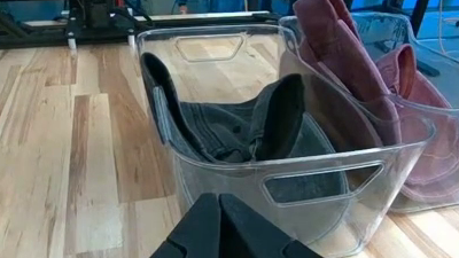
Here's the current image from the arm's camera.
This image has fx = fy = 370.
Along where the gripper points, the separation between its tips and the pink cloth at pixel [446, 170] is 211 millimetres.
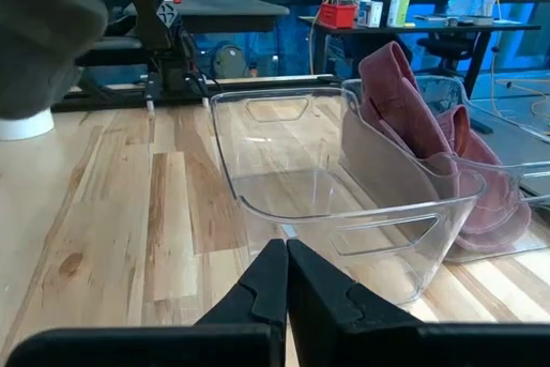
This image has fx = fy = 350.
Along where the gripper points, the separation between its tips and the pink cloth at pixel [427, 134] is 204 millimetres.
